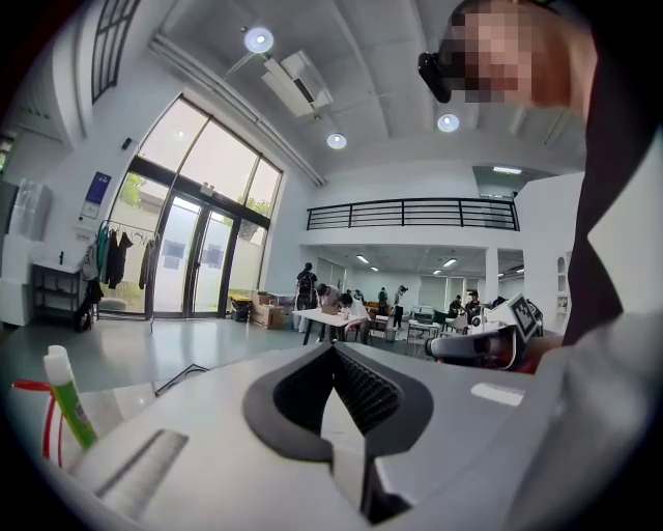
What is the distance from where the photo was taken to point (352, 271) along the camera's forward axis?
7422mm

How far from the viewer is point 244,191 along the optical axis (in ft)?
11.347

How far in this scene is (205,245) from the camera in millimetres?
2752

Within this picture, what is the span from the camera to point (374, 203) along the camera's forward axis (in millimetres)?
4251

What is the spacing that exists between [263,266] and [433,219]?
464.2 centimetres

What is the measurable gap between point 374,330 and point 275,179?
5.202m

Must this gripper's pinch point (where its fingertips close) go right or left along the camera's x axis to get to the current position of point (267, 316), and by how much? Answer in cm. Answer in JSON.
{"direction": "left", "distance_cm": 138.6}

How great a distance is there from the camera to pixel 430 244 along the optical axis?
337.8cm

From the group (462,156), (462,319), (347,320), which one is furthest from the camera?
(462,156)

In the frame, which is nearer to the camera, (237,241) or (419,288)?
(237,241)

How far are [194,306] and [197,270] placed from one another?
75.3 centimetres

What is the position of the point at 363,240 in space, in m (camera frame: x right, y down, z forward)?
(0.847, -0.689, 4.135)

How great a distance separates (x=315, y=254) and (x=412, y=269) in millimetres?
4210

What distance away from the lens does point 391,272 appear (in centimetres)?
669.9

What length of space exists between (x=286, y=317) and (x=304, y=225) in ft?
9.858

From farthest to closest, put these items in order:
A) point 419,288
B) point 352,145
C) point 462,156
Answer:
point 419,288, point 352,145, point 462,156

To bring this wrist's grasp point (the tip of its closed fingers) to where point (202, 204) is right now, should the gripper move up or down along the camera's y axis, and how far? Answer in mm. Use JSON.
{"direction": "up", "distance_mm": 1322}

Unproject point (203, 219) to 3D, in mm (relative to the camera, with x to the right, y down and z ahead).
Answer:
(-2663, -965, 2659)

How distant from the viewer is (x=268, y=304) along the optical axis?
3.555 meters

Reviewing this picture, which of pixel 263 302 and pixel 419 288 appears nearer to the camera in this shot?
pixel 263 302

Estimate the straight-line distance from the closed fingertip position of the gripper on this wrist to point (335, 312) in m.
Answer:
2.128

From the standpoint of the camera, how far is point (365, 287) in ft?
23.061

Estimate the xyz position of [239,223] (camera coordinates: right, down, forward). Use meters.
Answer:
(-2.225, -1.024, 3.418)

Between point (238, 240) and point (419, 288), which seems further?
point (419, 288)

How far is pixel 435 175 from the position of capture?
11.984ft

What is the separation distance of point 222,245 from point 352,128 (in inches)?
200.10

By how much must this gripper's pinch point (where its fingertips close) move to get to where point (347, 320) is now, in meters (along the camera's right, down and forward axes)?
(0.183, 0.611, 1.701)
